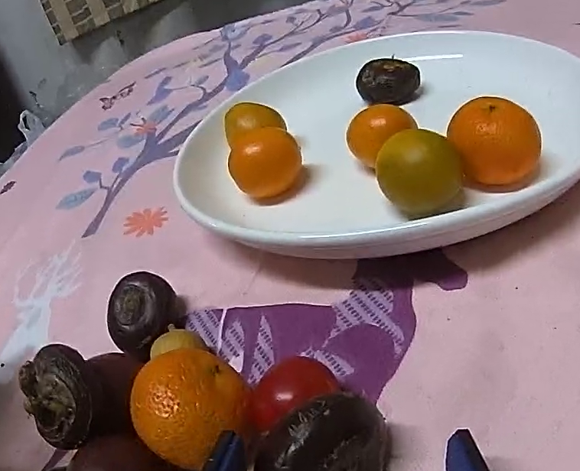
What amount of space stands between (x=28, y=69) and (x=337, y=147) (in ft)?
5.33

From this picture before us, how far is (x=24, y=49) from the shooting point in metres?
1.39

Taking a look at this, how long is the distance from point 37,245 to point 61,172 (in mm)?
137

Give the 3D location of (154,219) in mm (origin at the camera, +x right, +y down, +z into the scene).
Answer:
(-90, -12, 306)

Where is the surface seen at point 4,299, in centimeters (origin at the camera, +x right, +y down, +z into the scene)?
(-22.4, 3.9, 31.7)

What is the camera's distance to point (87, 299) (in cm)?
26.5

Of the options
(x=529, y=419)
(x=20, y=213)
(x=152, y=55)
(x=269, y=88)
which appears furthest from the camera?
(x=152, y=55)

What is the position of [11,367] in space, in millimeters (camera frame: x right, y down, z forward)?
(-177, 72, 249)

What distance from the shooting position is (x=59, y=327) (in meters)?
0.26

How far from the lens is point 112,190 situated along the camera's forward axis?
37.5cm

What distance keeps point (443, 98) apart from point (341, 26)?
259mm

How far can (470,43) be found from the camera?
0.32 m

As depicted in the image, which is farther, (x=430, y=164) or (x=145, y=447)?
(x=430, y=164)

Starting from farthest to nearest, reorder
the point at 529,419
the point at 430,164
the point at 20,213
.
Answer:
the point at 20,213 → the point at 430,164 → the point at 529,419

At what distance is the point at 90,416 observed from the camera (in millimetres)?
137

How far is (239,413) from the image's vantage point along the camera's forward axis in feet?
0.47

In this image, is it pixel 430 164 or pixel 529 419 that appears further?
pixel 430 164

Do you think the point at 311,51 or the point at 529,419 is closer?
the point at 529,419

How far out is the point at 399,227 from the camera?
0.16m

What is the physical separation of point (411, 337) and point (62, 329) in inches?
7.98

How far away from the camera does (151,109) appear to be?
1.655ft

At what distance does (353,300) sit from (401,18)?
0.40 m

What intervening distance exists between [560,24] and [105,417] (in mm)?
488
